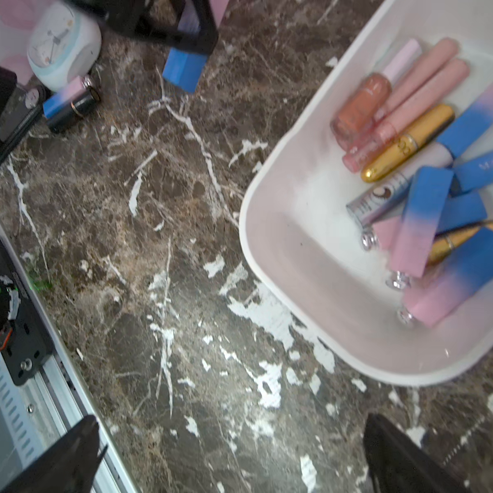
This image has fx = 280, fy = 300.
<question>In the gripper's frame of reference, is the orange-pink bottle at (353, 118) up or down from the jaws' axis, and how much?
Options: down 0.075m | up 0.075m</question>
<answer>up 0.075m</answer>
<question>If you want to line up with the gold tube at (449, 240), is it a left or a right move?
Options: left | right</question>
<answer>right</answer>
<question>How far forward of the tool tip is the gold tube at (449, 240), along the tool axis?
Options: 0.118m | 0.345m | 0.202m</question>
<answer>0.118m</answer>
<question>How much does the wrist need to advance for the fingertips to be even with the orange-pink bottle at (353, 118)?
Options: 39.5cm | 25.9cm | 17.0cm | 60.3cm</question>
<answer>17.0cm</answer>
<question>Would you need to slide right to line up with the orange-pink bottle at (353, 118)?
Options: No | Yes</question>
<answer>Yes</answer>
